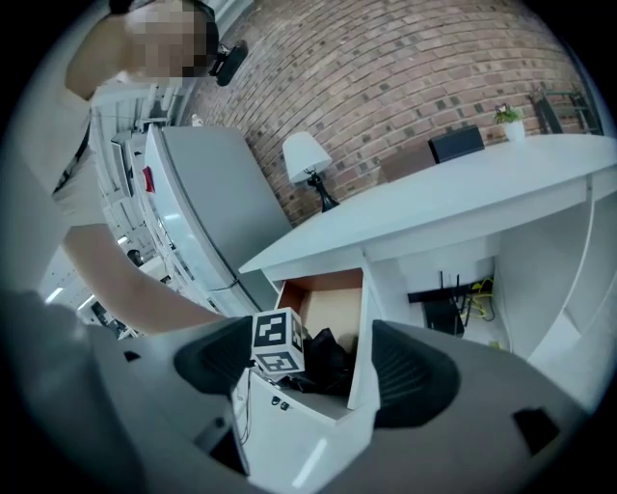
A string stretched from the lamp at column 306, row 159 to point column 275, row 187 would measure 17 inches.
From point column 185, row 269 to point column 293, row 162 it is 36 inches.
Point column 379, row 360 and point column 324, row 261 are 10 inches apart.
